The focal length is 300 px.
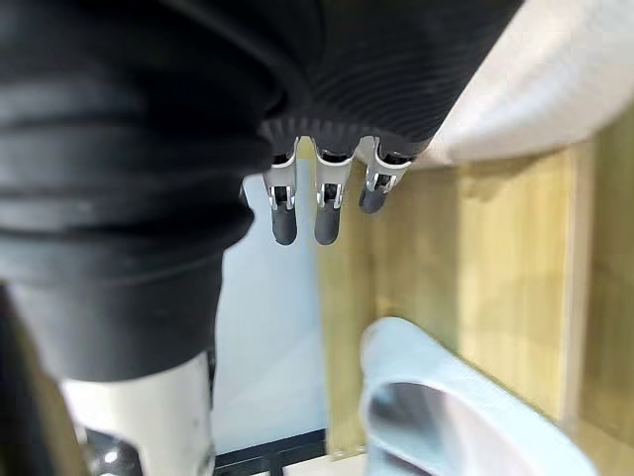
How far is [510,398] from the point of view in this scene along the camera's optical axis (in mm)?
192

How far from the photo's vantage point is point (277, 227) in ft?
0.512

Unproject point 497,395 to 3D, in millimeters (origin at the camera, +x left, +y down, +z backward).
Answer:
(-125, 96, -197)

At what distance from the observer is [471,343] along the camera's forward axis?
0.222m

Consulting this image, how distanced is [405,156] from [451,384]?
179mm

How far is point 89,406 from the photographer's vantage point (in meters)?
0.051

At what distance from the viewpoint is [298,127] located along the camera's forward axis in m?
0.072

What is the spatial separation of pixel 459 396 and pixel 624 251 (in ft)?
0.582

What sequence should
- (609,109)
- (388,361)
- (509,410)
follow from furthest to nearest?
(388,361), (509,410), (609,109)

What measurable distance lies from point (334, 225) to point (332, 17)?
0.132 m

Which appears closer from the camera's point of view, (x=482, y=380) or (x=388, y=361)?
(x=482, y=380)

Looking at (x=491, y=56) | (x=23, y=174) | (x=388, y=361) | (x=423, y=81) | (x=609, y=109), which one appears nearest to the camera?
(x=23, y=174)

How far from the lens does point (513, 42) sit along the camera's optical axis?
124mm

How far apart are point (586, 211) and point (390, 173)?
106 millimetres

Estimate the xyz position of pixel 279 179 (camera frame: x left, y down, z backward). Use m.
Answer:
(0.012, -0.030, -0.130)

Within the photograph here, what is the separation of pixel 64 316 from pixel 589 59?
16.4 centimetres

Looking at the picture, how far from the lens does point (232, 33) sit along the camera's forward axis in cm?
4.1

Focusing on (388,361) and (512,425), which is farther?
(388,361)

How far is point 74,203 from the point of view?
0.040 meters

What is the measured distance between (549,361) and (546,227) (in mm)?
76

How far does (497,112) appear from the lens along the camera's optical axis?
144 mm

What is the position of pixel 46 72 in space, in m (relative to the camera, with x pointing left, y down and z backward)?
(0.030, -0.020, -0.033)

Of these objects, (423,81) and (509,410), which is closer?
(423,81)
